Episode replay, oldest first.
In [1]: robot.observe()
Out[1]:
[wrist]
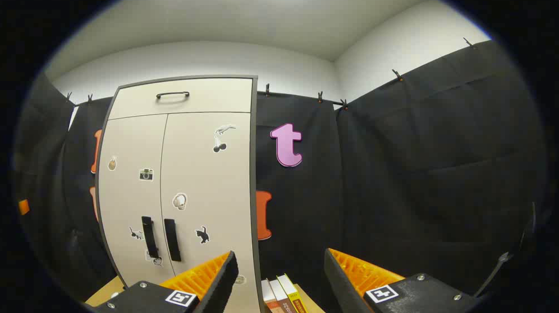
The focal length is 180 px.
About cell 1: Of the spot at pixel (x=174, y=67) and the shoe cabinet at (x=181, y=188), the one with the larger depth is the spot at pixel (x=174, y=67).
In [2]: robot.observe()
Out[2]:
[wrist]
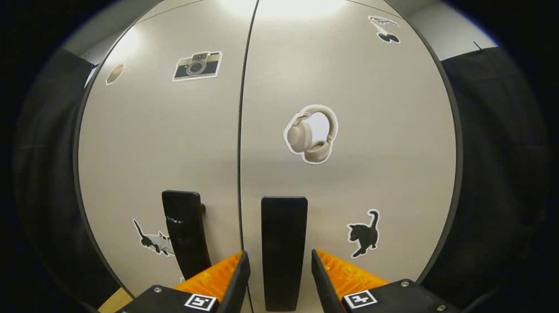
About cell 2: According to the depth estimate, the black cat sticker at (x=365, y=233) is 16 cm from the camera.
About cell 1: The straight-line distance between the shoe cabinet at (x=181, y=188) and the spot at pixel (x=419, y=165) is 94 cm.
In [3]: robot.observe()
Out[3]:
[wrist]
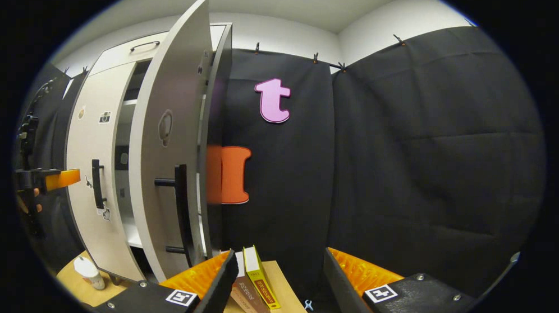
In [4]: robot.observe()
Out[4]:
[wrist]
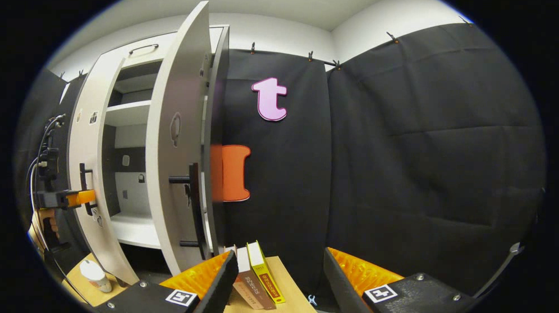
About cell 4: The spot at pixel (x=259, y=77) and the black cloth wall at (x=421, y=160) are 47 cm apart.
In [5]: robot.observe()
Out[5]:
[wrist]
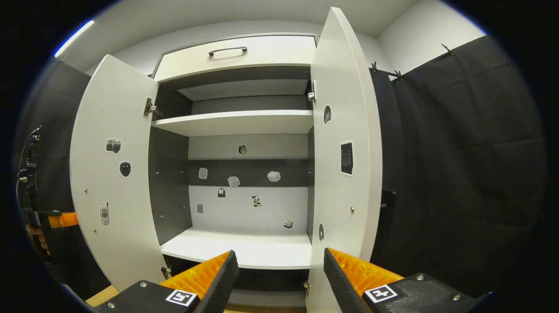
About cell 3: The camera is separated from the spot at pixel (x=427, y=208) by 25 cm.
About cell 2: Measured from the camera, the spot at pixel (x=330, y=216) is 16 cm away.
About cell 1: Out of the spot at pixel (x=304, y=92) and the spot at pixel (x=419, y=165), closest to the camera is the spot at pixel (x=419, y=165).
